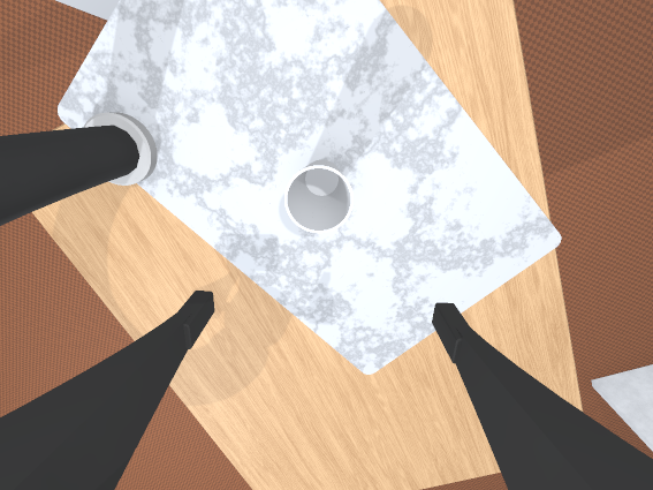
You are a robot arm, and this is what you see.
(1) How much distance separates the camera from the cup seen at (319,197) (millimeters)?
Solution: 449
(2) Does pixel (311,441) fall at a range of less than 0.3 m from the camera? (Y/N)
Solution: N.
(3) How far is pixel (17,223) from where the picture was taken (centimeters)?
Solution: 129.6
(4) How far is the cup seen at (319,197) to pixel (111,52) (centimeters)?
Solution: 30.3
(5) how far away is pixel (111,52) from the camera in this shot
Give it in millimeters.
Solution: 398
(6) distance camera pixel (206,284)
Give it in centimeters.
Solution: 51.7
